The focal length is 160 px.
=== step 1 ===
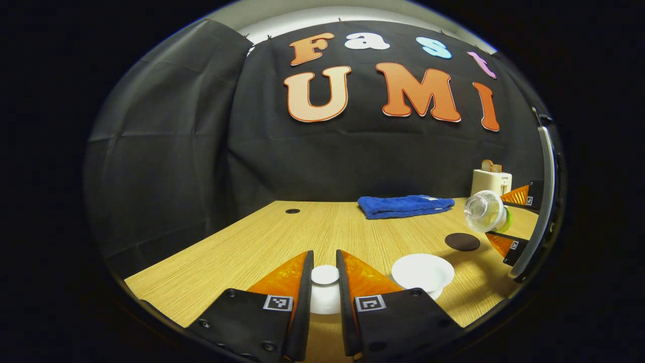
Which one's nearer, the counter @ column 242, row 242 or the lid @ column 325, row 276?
the lid
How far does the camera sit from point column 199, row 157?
about 513 millimetres
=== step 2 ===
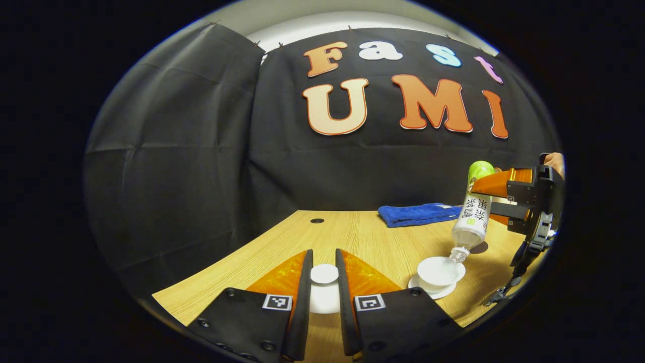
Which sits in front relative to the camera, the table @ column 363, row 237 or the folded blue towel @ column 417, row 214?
the table
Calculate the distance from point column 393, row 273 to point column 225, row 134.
about 822 millimetres
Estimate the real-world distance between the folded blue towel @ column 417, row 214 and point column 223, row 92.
about 1086 millimetres
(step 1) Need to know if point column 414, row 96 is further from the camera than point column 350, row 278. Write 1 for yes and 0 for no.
1
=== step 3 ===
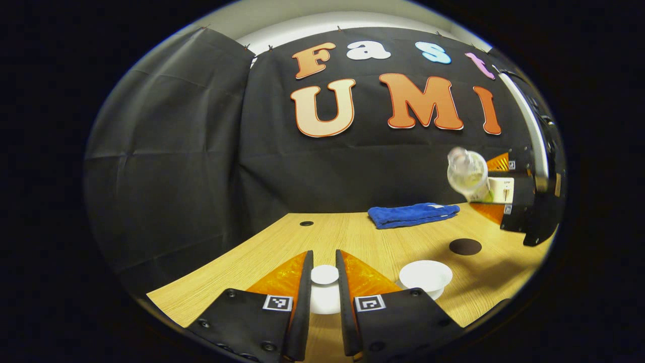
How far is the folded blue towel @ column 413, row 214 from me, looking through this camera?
about 597 millimetres
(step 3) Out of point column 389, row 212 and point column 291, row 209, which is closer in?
point column 389, row 212
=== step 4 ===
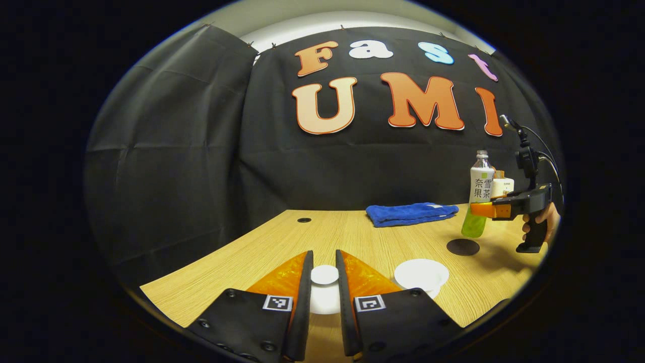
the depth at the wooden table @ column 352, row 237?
about 511 millimetres
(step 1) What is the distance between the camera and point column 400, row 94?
about 586 millimetres
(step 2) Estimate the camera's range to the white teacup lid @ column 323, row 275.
about 105 millimetres
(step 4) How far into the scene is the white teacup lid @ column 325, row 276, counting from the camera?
about 104 millimetres
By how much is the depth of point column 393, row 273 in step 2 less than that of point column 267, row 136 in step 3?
532 millimetres
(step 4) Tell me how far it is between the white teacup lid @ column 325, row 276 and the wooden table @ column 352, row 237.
about 433 millimetres
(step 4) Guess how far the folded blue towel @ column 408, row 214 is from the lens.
about 594 millimetres
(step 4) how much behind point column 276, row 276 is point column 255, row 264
about 221 millimetres
